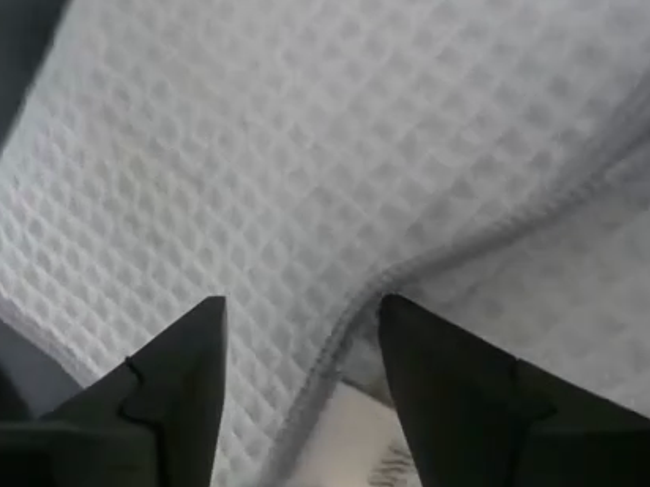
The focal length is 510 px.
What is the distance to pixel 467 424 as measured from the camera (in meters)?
0.074

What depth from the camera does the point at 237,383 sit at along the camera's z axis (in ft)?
0.452

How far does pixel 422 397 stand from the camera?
3.49 inches

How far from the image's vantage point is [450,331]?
0.090 metres

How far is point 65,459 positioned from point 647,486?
47 millimetres

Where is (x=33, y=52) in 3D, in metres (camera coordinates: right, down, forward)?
(-0.111, -0.073, 0.180)

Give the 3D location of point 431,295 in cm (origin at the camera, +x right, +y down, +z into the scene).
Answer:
(2.5, 1.2, 12.6)

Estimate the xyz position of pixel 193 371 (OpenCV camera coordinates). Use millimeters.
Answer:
(-19, 18, 71)

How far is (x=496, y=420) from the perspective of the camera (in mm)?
68

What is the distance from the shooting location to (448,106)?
0.118 m

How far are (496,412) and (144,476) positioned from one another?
0.043 m

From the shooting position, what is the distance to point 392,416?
13.1 cm

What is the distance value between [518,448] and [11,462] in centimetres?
5.4

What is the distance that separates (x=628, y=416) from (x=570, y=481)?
1.4cm

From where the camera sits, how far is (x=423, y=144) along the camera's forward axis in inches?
4.73

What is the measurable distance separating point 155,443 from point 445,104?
0.095 meters

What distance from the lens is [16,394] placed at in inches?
7.38

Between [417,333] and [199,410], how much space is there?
0.125ft
